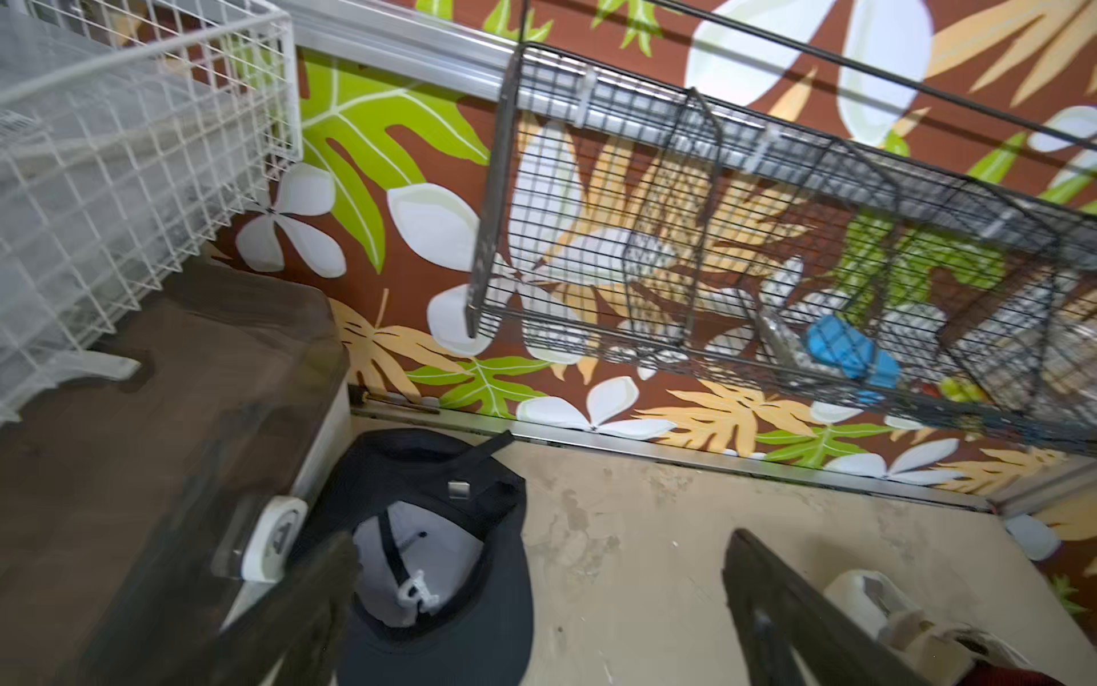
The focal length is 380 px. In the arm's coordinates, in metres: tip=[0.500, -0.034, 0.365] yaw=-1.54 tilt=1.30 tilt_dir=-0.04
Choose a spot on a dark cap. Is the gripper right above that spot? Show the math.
Dark cap: pixel (504, 553)
Spot straight below the gripper: below the image
Error right in the image ≈ 0.032 m
Error up in the image ≈ 0.102 m
Image right, in the arm's axes = (cos(yaw), sin(yaw)) = (cos(-1.54), sin(-1.54)) = (0.031, -1.000)
Image up, in the arm's axes = (-sin(yaw), cos(yaw)) = (1.000, 0.031)
Move = error right × image right + error up × image up = 0.032 × (0.031, -1.000) + 0.102 × (1.000, 0.031) = (0.103, -0.029) m
Goal = tip + move = (0.500, -0.034) + (0.103, -0.029) = (0.603, -0.063) m
Length of the move = √(0.103² + (-0.029)²) = 0.107 m
Lined up (within 0.02 m)? 0.107 ≥ 0.02, so no
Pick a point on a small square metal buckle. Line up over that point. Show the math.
Small square metal buckle: pixel (458, 489)
Spot straight below the gripper: below the image
Error right in the image ≈ -0.019 m
Error up in the image ≈ 0.149 m
Image right, in the arm's axes = (cos(yaw), sin(yaw)) = (cos(-1.54), sin(-1.54)) = (0.031, -1.000)
Image up, in the arm's axes = (-sin(yaw), cos(yaw)) = (1.000, 0.031)
Move = error right × image right + error up × image up = -0.019 × (0.031, -1.000) + 0.149 × (1.000, 0.031) = (0.148, 0.024) m
Goal = tip + move = (0.500, -0.034) + (0.148, 0.024) = (0.648, -0.010) m
Length of the move = √(0.148² + 0.024²) = 0.150 m
Lined up already (within 0.02 m)? 0.150 ≥ 0.02, so no
